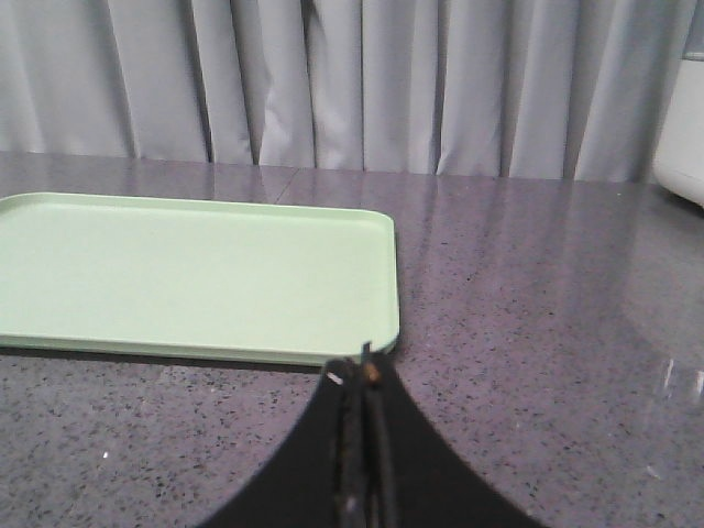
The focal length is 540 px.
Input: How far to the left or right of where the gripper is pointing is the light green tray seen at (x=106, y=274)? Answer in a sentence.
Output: Measured left/right from the fingertips, the light green tray sits 18.4 centimeters to the left.
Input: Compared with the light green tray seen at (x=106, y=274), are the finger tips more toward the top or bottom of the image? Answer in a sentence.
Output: The finger tips are nearer the bottom of the image than the light green tray seen at (x=106, y=274).
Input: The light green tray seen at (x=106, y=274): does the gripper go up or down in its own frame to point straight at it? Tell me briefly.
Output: It's down.
